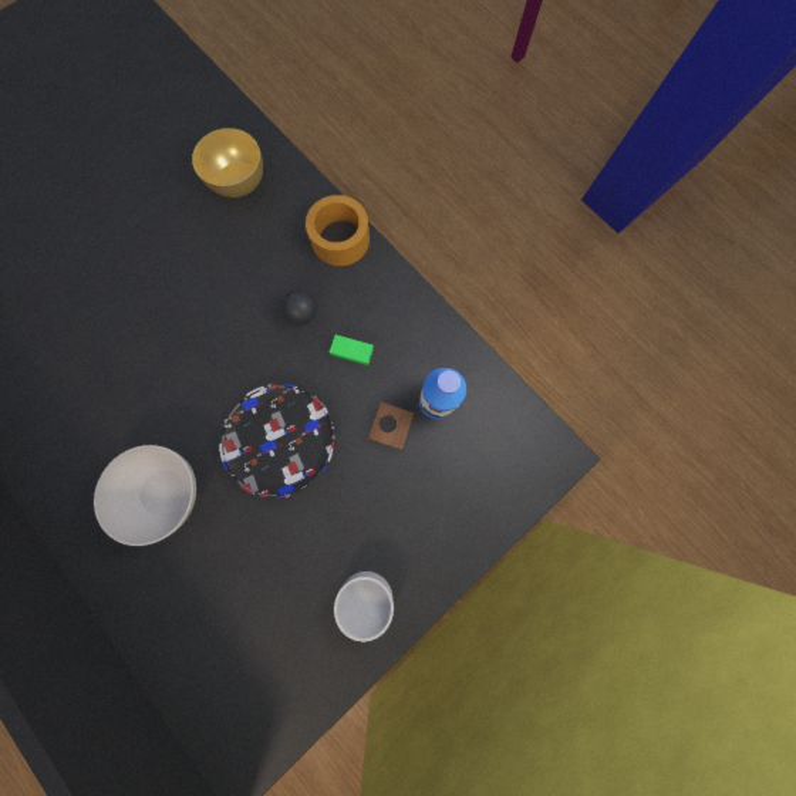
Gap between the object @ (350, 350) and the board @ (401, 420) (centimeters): 6.9
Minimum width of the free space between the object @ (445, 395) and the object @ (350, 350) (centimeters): 10.1
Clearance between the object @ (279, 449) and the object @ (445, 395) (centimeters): 14.5
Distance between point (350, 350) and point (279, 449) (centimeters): 19.9
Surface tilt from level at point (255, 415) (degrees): 0
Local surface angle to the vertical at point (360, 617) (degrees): 90
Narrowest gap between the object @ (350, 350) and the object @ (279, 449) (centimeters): 7.4
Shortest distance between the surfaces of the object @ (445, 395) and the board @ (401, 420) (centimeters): 1.4
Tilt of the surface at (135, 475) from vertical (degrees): 52
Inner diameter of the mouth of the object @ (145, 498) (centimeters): 13.7
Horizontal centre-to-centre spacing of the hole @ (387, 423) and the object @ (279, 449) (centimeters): 17.8
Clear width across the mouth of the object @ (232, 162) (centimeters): 11.3
